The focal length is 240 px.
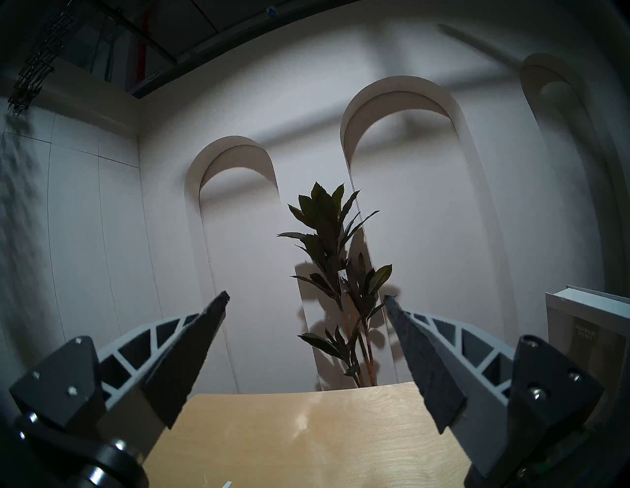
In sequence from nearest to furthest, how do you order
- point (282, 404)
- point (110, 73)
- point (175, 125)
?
point (282, 404) → point (175, 125) → point (110, 73)

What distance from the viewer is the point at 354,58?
4.991ft

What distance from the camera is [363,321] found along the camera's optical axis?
1.42m

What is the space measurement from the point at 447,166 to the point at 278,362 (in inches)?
73.98

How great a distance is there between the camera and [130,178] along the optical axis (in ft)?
5.97

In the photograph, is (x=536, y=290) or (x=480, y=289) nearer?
(x=536, y=290)

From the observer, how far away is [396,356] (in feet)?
5.24

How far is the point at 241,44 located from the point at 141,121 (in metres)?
1.16

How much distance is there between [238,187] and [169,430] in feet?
5.55

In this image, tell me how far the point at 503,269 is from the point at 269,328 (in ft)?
5.45

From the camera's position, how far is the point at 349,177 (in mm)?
1518

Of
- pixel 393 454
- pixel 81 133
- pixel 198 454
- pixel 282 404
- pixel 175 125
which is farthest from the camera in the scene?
pixel 175 125

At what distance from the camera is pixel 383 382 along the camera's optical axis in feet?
4.68

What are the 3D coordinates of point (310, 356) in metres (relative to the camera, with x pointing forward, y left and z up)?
(1.718, -0.015, -0.836)

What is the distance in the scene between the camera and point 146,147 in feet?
6.40

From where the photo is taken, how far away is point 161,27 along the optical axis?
268.6cm

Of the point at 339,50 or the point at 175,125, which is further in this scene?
the point at 175,125

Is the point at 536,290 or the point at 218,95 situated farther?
the point at 218,95

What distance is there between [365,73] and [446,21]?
774 millimetres

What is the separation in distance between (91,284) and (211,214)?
1015 mm

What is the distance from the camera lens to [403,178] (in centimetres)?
161.0

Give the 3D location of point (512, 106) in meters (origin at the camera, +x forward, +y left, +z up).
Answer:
(1.244, -1.305, 0.867)

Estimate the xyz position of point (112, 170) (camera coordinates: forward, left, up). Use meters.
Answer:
(1.651, 1.534, 0.566)
